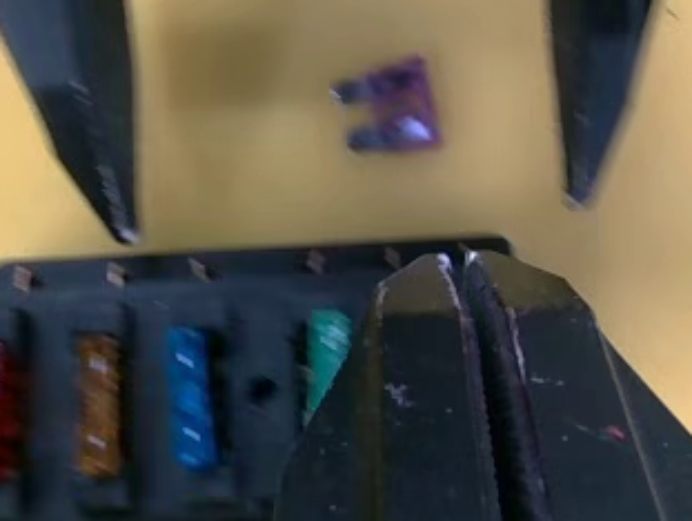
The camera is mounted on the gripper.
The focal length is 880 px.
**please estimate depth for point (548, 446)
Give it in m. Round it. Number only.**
0.06

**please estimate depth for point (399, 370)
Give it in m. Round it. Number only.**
0.07

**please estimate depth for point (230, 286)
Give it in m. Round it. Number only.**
0.14

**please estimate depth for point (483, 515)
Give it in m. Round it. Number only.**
0.06

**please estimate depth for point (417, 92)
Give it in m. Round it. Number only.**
0.17

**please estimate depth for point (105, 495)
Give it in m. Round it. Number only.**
0.13

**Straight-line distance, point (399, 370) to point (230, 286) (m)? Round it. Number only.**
0.07

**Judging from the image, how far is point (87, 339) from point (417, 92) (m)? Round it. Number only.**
0.08

